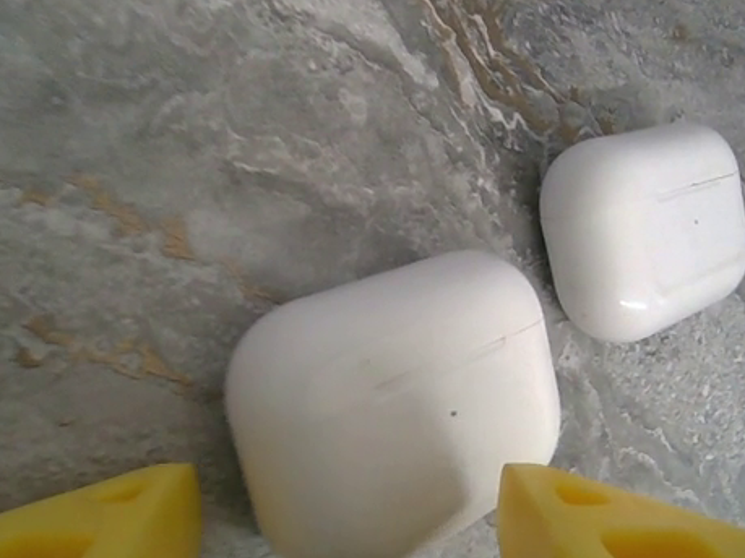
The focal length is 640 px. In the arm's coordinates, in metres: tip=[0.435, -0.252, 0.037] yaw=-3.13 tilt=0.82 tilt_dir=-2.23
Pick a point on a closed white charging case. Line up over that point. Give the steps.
Closed white charging case: at (398, 406)
Where the gripper would land: (341, 495)
Offset right in the image ~ 0.008 m
Offset up in the image ~ 0.013 m
Image right, in the arm's axes = (cos(yaw), sin(yaw)) = (cos(-3.13), sin(-3.13)) = (-1.000, -0.012)
Image up, in the arm's axes = (-sin(yaw), cos(yaw)) = (0.012, -1.000)
Move = offset right * image right + offset up * image up = 0.008 * (-1.000, -0.012) + 0.013 * (0.012, -1.000) = (-0.008, -0.013) m
Target = tip + move = (0.435, -0.252) + (-0.008, -0.013) = (0.427, -0.265) m
Length of the move = sqrt((-0.008)**2 + (-0.013)**2) = 0.015 m
Lined up before moving (within 0.02 m)? 0.015 < 0.02, so yes
